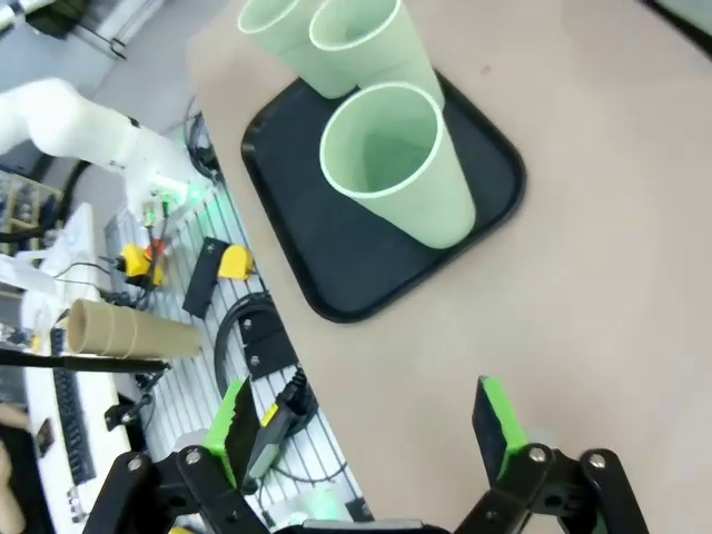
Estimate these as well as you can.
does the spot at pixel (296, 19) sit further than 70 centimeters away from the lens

no

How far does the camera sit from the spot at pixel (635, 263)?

About 30.0 centimeters.

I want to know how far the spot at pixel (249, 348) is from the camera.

I'd say 63.1 centimeters.

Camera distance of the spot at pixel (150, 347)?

Maybe 59.9 centimeters.

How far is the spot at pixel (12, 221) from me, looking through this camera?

Roughly 217.6 centimeters.

